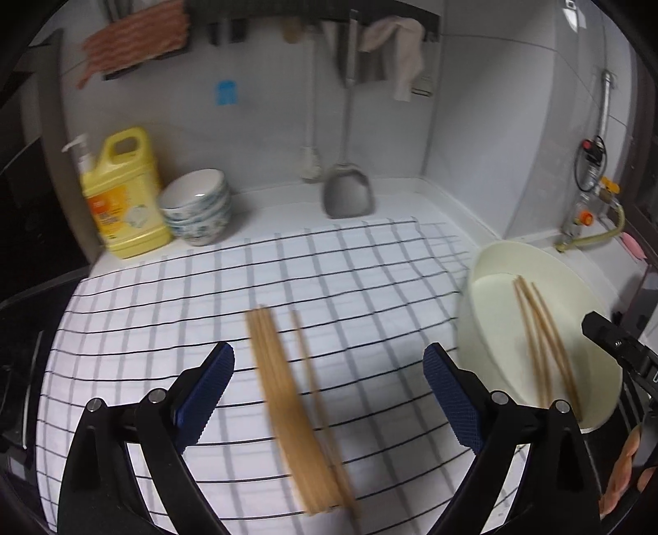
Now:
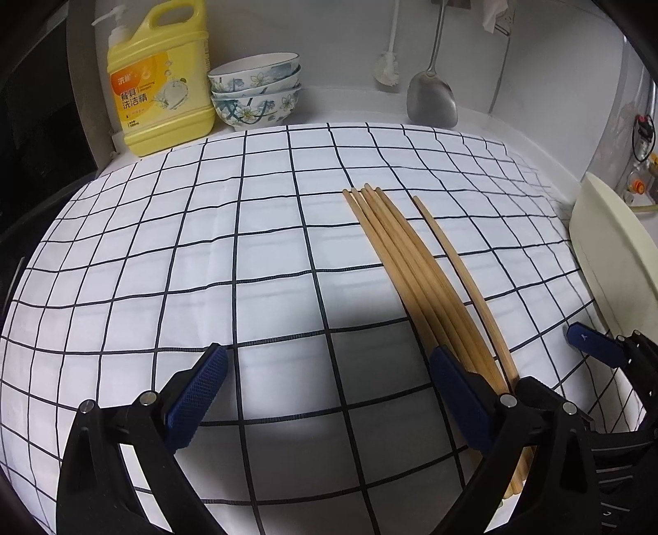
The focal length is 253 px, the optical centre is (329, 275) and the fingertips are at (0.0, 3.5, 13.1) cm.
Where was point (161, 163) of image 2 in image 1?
[136, 277]
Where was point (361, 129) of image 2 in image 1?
[274, 242]
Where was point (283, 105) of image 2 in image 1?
[215, 225]
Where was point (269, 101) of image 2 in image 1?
[204, 226]
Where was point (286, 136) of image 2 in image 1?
[217, 257]
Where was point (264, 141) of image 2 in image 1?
[202, 262]
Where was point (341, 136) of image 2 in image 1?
[257, 251]
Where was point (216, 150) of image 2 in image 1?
[170, 270]
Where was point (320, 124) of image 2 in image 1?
[241, 241]
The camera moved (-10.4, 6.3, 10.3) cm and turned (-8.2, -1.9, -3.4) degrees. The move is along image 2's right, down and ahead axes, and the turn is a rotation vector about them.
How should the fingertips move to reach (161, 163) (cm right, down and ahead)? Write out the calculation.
In image 1: (136, 277)
Lens distortion: too large to triangulate
Depth ≈ 21.1 cm
Right of the camera ≈ -18.2 cm
Down from the camera ≈ -12.1 cm
Offset = (right, down, depth) - fingertips = (-18.2, -12.1, 21.1) - (0.0, 3.5, 13.1) = (-18.2, -15.6, 8.0) cm
Between the fingers? no
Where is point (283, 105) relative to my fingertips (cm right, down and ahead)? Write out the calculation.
In image 1: (215, 225)
Lens distortion: too large to triangulate
Depth ≈ 24.8 cm
Right of the camera ≈ -5.4 cm
Down from the camera ≈ -20.2 cm
Offset = (right, down, depth) - fingertips = (-5.4, -20.2, 24.8) - (0.0, 3.5, 13.1) = (-5.4, -23.7, 11.7) cm
Between the fingers? no
